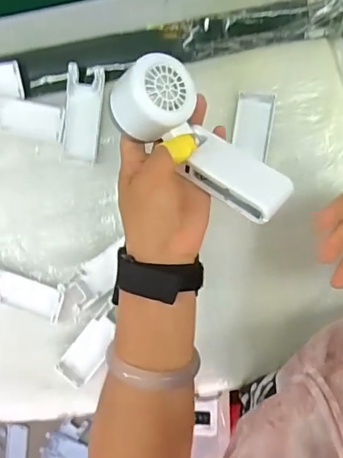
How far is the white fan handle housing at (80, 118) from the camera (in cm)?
51.7
